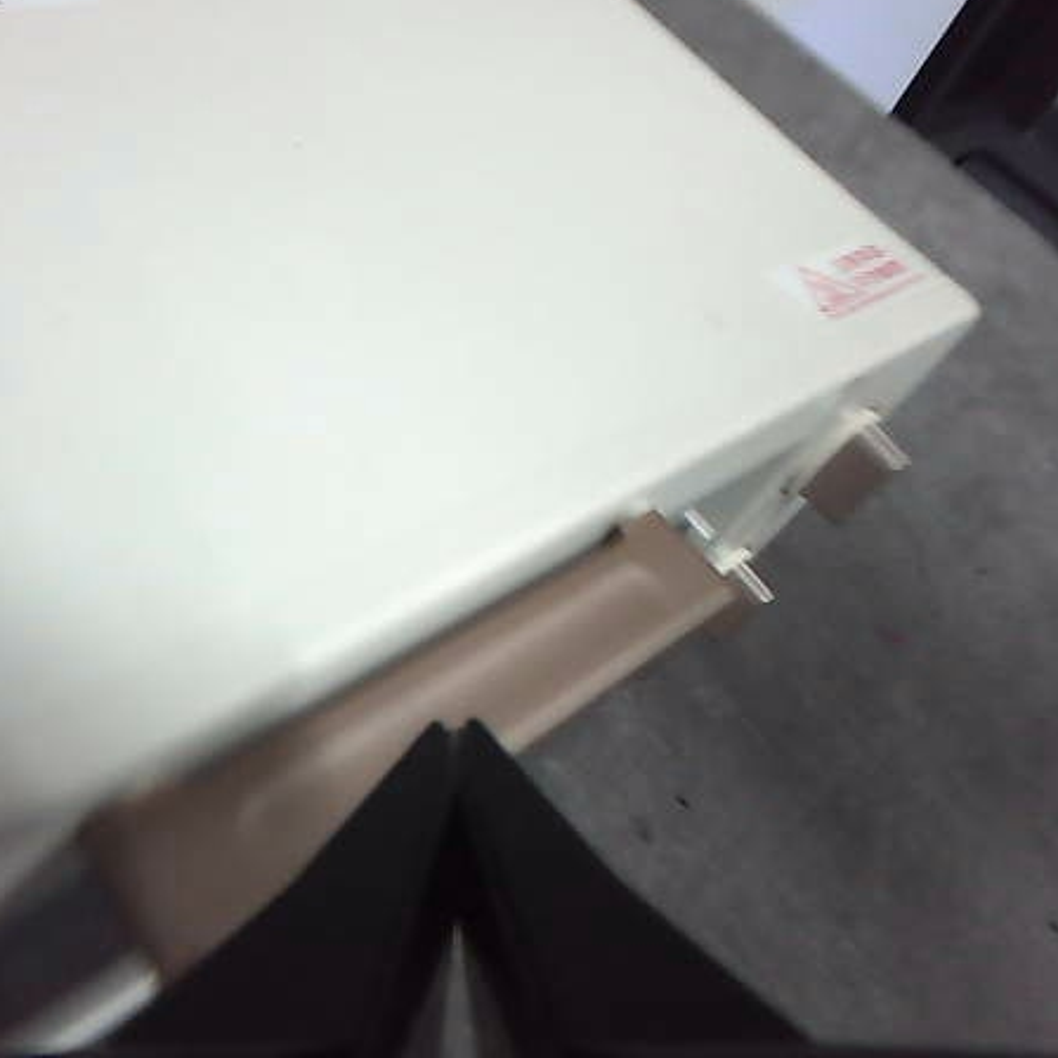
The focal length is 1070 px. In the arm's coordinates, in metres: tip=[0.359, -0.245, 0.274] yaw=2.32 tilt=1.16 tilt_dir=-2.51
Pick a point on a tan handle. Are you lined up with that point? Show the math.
Tan handle: at (194, 851)
Going straight down, the gripper lands at: (386, 902)
Offset right in the picture ~ -0.027 m
Offset up in the picture ~ 0.010 m
Picture right, in the arm's axes = (cos(yaw), sin(yaw)) = (cos(2.32), sin(2.32)) = (-0.681, 0.732)
Picture up, in the arm's axes = (-sin(yaw), cos(yaw)) = (-0.732, -0.681)
Move = offset right * picture right + offset up * picture up = -0.027 * (-0.681, 0.732) + 0.010 * (-0.732, -0.681) = (0.011, -0.027) m
Goal = tip + move = (0.359, -0.245) + (0.011, -0.027) = (0.370, -0.272) m
Length of the move = sqrt(0.011**2 + (-0.027)**2) = 0.029 m
Lined up (within 0.02 m)? 0.029 >= 0.02, so no
